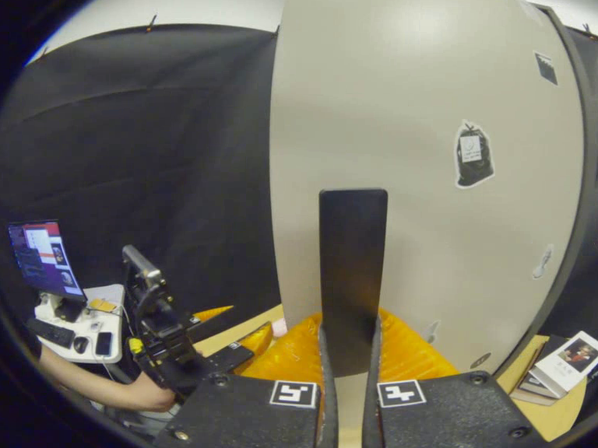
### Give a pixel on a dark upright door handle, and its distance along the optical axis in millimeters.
x=353, y=274, 106 millimetres

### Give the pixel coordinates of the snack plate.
can't see any snack plate

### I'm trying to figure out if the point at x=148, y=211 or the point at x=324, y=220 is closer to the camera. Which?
point at x=324, y=220

